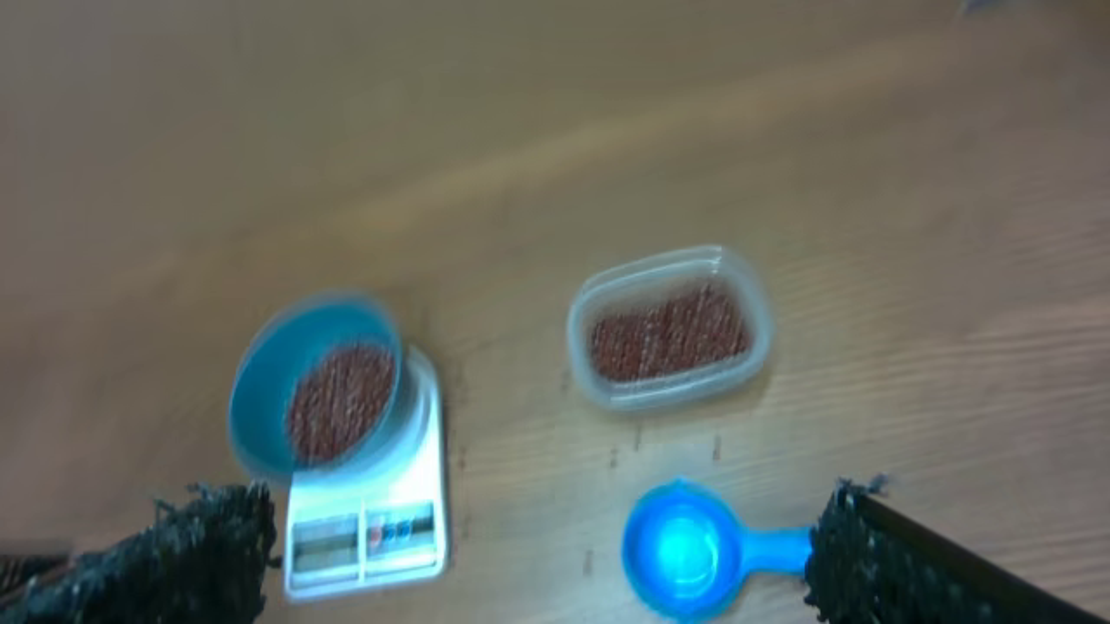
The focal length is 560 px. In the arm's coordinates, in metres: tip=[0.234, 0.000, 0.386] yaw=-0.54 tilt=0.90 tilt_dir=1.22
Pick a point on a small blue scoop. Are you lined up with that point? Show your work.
Small blue scoop: at (691, 553)
Going straight down, the gripper lands at: (666, 566)
Offset right in the image ~ 0.019 m
Offset up in the image ~ 0.009 m
Image right, in the arm's axes = (cos(yaw), sin(yaw)) = (cos(-0.54), sin(-0.54)) = (0.858, -0.514)
Image up, in the arm's axes = (-sin(yaw), cos(yaw)) = (0.514, 0.858)
Move = offset right * image right + offset up * image up = 0.019 * (0.858, -0.514) + 0.009 * (0.514, 0.858) = (0.021, -0.002) m
Goal = tip + move = (0.234, 0.000) + (0.021, -0.002) = (0.255, -0.002) m
Length of the move = sqrt(0.021**2 + (-0.002)**2) = 0.021 m
Lined up (within 0.02 m)? 0.021 >= 0.02, so no
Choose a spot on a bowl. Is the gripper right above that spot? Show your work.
Bowl: at (633, 285)
Going straight down, the gripper lands at: (666, 566)
Offset right in the image ~ -0.010 m
Offset up in the image ~ 0.231 m
Image right, in the arm's axes = (cos(yaw), sin(yaw)) = (cos(-0.54), sin(-0.54)) = (0.858, -0.514)
Image up, in the arm's axes = (-sin(yaw), cos(yaw)) = (0.514, 0.858)
Move = offset right * image right + offset up * image up = -0.010 * (0.858, -0.514) + 0.231 * (0.514, 0.858) = (0.110, 0.203) m
Goal = tip + move = (0.234, 0.000) + (0.110, 0.203) = (0.344, 0.203) m
Length of the move = sqrt(0.110**2 + 0.203**2) = 0.231 m
Lined up (within 0.02 m)? 0.231 >= 0.02, so no
